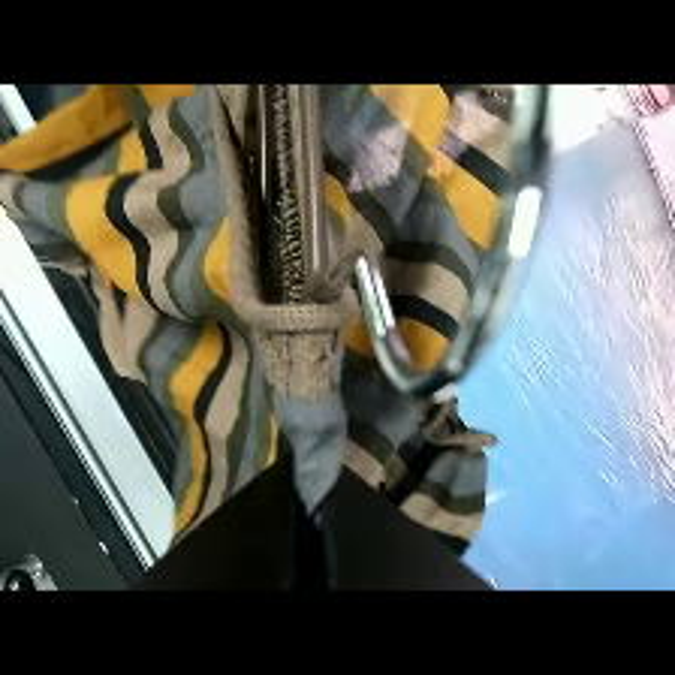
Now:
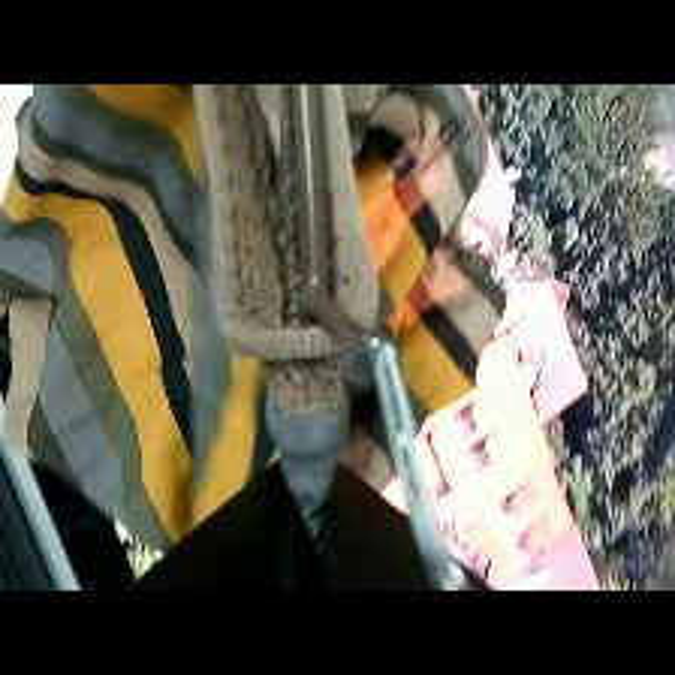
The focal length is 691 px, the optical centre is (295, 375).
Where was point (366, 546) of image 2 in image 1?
on the gripper
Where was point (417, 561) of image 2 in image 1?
on the gripper
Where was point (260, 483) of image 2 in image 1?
on the gripper
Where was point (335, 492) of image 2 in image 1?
on the gripper
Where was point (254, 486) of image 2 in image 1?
on the gripper
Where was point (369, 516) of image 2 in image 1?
on the gripper
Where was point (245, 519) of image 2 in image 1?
on the gripper
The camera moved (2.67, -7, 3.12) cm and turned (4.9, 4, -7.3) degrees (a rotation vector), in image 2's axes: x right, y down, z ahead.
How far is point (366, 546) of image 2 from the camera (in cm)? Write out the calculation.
Match in image 1: it moves with the camera, so can't triangulate
Depth ≈ 10.7 cm
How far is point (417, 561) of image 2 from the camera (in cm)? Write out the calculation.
Match in image 1: it moves with the camera, so can't triangulate
Depth ≈ 10.1 cm
